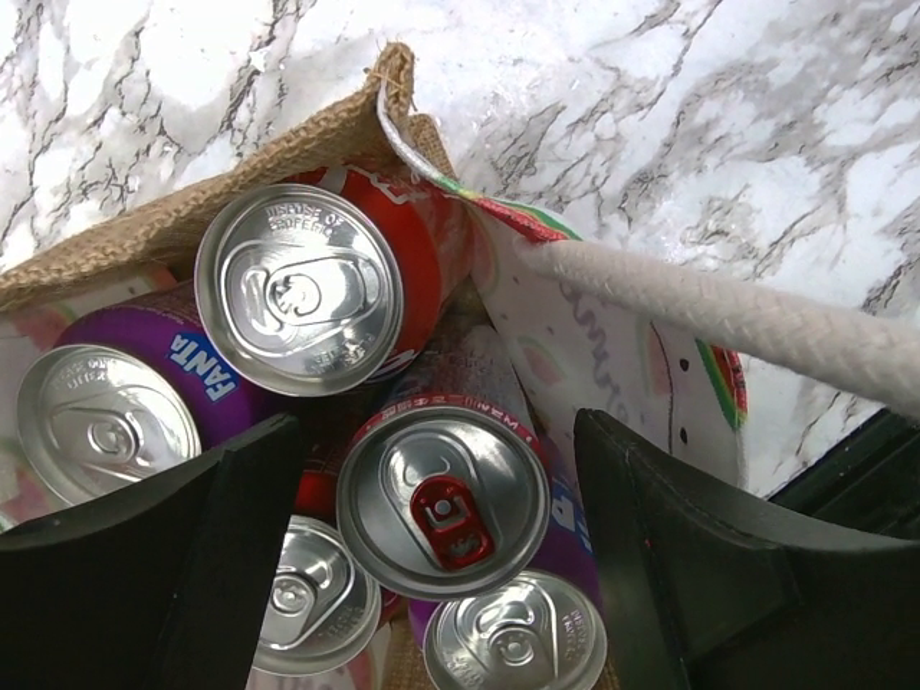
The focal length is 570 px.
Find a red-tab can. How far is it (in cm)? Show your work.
Position in the image: (442, 511)
Edge pixels: (379, 411), (541, 538)
Span in pixels = sqrt((541 - 379)^2 + (538 - 411)^2) = 206 px
Actual span: about 5.1 cm
Depth = focal length * actual span / span in pixels = 570 * 5.1 / 206 = 14.1 cm
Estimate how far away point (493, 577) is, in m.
0.14
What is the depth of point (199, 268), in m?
0.14
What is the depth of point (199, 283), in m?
0.14
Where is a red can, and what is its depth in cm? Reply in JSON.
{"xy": [423, 223], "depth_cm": 14.7}
